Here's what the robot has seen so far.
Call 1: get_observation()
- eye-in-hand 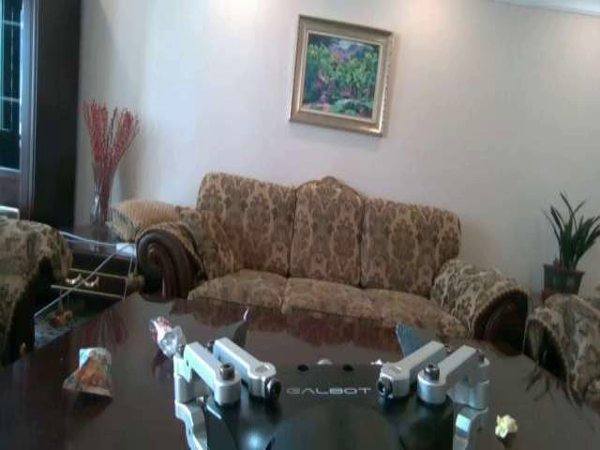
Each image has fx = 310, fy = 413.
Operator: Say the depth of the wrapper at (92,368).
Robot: 0.68m
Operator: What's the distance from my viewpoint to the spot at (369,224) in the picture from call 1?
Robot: 2.39m
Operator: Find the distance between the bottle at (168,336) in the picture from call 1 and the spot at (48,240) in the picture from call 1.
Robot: 0.87m
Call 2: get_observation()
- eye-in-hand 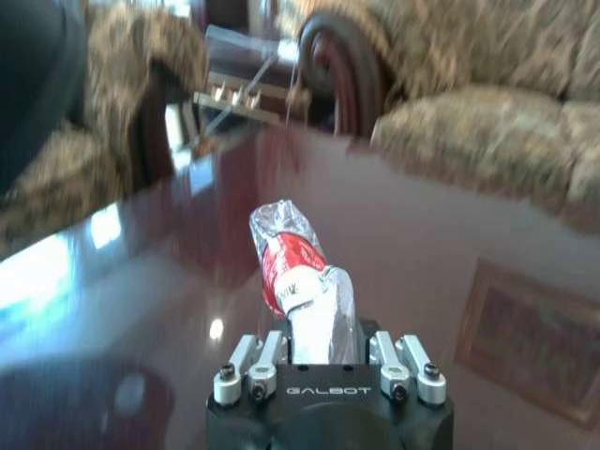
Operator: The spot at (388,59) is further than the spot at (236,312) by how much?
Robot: 0.73m
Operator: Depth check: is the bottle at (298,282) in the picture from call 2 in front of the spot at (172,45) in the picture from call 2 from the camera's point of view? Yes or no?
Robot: yes
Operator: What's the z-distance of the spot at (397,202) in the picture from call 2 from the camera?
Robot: 0.47m
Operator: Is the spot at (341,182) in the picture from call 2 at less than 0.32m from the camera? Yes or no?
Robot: no
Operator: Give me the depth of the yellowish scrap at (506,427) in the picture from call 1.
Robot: 0.76m
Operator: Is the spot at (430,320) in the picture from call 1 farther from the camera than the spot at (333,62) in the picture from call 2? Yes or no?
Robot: yes
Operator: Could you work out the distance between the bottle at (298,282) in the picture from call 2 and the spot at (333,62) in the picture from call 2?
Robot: 0.98m
